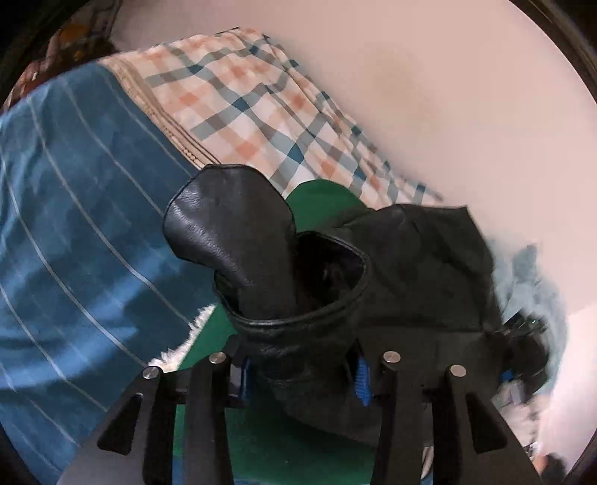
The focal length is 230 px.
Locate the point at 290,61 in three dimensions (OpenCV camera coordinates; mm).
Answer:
(-27, -566, 509)

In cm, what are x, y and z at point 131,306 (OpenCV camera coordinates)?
(-16.0, 5.1, 17.3)

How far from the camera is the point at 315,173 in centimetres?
40.2

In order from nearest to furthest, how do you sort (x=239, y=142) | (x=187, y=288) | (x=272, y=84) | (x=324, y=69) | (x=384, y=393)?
(x=384, y=393)
(x=187, y=288)
(x=239, y=142)
(x=272, y=84)
(x=324, y=69)

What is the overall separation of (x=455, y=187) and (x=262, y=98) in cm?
69.5

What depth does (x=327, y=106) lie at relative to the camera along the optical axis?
0.54m

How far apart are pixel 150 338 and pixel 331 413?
0.594 ft

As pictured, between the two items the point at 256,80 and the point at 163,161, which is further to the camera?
the point at 256,80

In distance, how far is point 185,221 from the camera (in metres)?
0.07

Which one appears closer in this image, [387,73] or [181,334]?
[181,334]

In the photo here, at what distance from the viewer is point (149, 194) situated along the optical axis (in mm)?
215

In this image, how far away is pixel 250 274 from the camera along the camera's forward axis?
0.237 feet

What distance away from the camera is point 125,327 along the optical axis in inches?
6.35

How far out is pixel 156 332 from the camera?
180 mm

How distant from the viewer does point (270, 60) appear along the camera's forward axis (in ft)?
1.50

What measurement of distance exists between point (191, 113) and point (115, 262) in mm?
250
